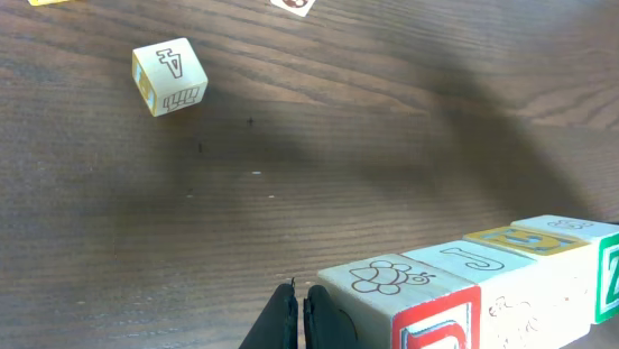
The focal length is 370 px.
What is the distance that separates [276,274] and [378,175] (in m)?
0.107

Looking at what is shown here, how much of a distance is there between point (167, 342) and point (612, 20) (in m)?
0.693

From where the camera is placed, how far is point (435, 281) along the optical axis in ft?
0.292

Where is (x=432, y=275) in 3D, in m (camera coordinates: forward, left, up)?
(0.093, -0.031, -0.026)

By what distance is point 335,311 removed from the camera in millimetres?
77

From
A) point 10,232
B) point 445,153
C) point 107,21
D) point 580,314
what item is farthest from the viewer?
point 445,153

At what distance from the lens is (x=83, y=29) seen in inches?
8.22

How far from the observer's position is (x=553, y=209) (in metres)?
0.351

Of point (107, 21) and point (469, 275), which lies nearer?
point (469, 275)

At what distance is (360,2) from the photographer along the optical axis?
315 mm

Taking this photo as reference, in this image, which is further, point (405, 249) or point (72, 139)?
point (405, 249)

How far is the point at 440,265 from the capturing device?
10.0 centimetres

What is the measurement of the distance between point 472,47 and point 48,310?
0.399m

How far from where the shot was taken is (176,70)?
19.5 cm

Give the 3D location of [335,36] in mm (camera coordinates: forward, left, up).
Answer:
(292, -21, 111)

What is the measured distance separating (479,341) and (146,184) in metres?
0.177

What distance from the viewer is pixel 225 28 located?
0.822 ft

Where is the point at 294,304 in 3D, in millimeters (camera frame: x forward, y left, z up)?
(83, 4, -30)

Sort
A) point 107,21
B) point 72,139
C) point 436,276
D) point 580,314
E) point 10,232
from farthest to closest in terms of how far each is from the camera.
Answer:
point 107,21
point 72,139
point 10,232
point 580,314
point 436,276

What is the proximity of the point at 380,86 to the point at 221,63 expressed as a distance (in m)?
0.130

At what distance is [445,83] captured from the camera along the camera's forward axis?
335 millimetres

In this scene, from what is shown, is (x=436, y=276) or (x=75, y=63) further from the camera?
(x=75, y=63)

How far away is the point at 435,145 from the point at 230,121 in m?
0.173
